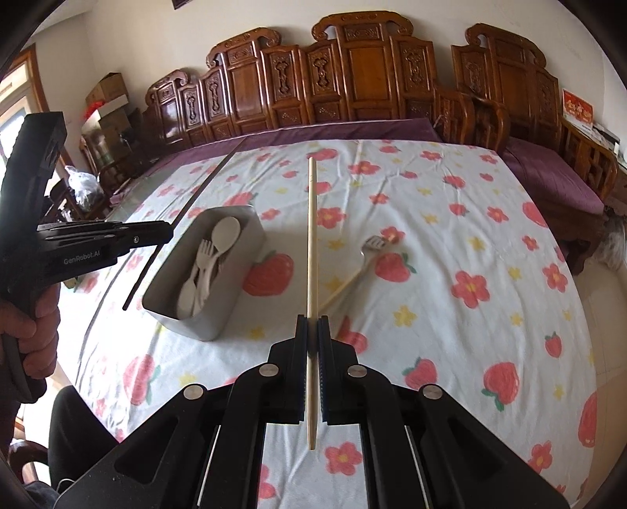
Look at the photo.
Has point x=412, y=145 got more than 1000 mm of space between it and the camera? Yes or no?
No.

Which of these is closer to the viewer: point x=181, y=305 or point x=204, y=113? Reply in plain English.
The closer one is point x=181, y=305.

Checking: how far is point x=124, y=387 from point x=204, y=113? Use mm. Reply in plain English.
Around 1633 mm, point to point.

Is it point x=397, y=166 or point x=124, y=387 that's closer to the camera? Reply in plain English.
Point x=124, y=387 sits closer.

Not the pixel distance, the real one: how far is point x=144, y=297 from point x=412, y=145? Use mm. Reply in plain English.
Best guess: 666 mm.

Point x=144, y=297 and point x=375, y=217: which of them is farther from the lens? Reply in plain English.
Looks like point x=375, y=217.

